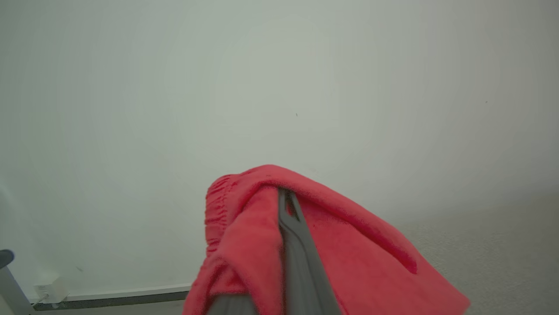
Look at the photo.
farther target (pixel (191,212), pixel (332,86)): pixel (191,212)
farther target (pixel (338,151), pixel (197,253)): pixel (197,253)
depth to pixel (187,140): 62 centimeters
camera range to pixel (218,123): 61 centimeters
camera depth of pixel (322,178): 65 centimeters
